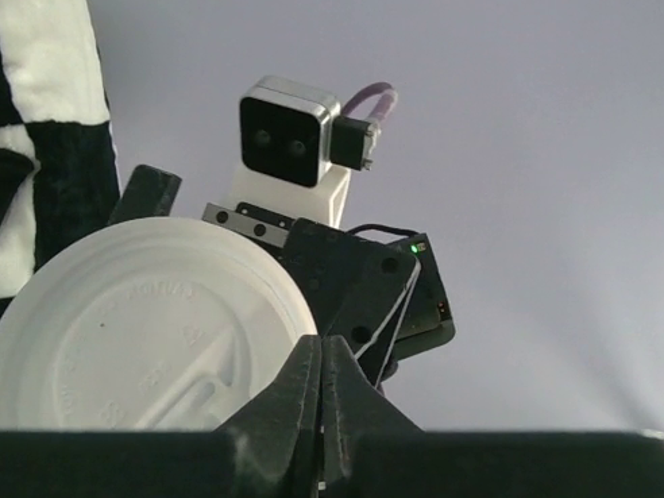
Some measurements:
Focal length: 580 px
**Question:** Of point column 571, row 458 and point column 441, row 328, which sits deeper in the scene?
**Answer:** Point column 441, row 328.

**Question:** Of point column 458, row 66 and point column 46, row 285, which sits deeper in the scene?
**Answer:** Point column 458, row 66.

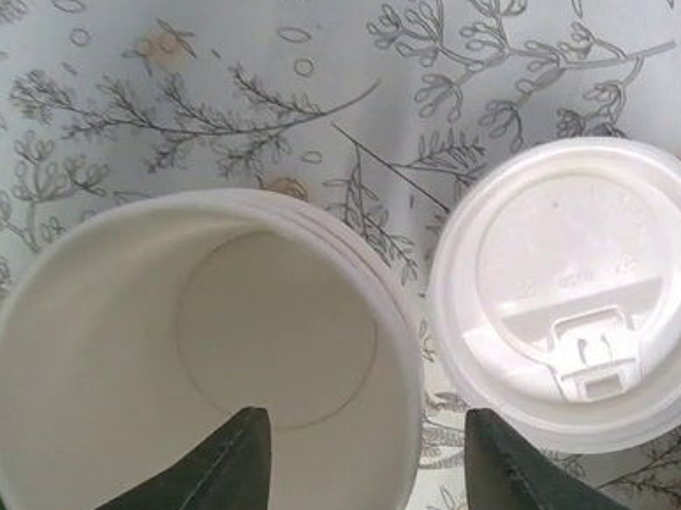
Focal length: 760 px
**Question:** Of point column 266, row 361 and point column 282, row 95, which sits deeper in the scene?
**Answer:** Point column 282, row 95.

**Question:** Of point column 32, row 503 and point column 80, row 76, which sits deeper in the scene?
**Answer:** Point column 80, row 76.

